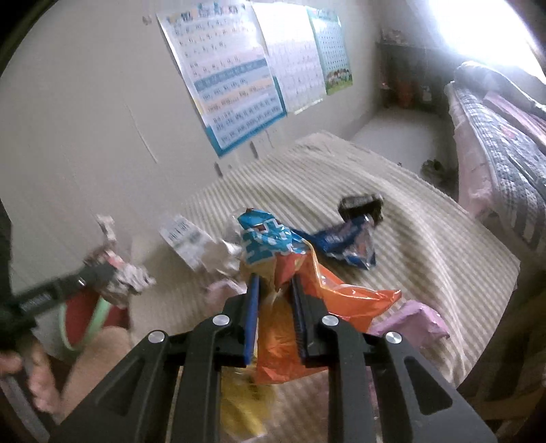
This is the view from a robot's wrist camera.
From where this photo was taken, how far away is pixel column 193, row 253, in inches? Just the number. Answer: 10.7
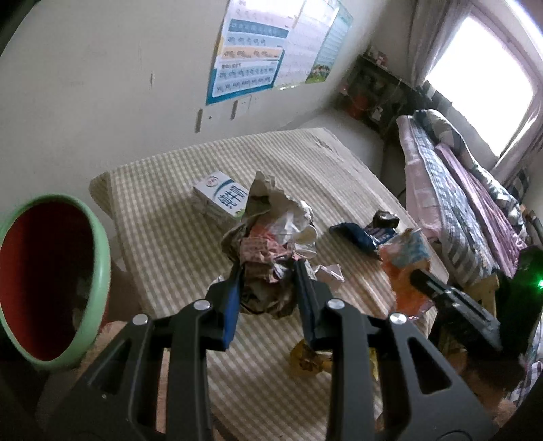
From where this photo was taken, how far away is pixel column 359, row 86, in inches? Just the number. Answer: 74.8
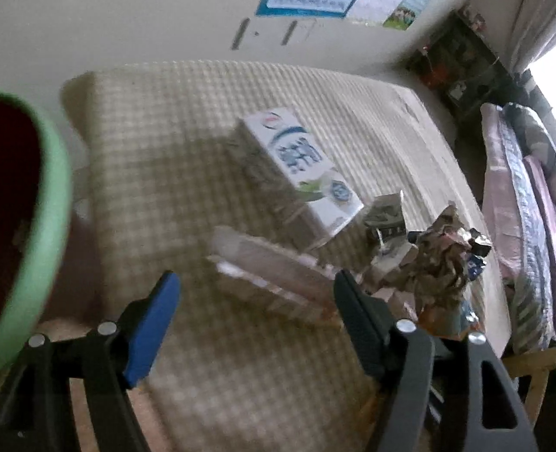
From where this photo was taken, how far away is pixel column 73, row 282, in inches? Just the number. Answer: 5.6
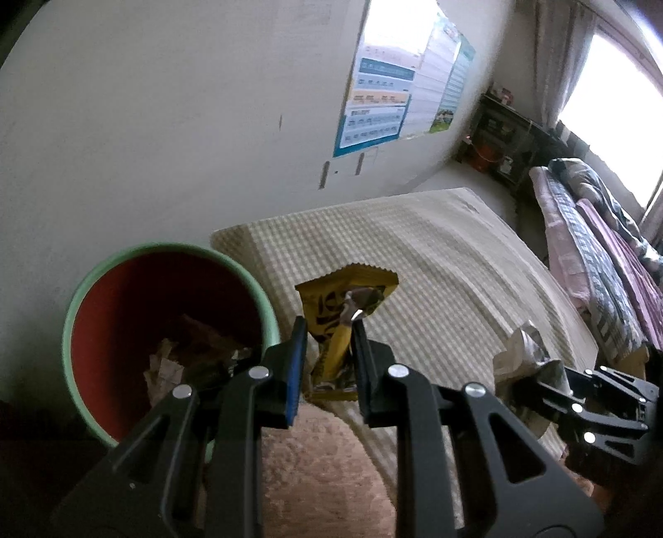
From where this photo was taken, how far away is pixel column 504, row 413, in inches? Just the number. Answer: 2.0
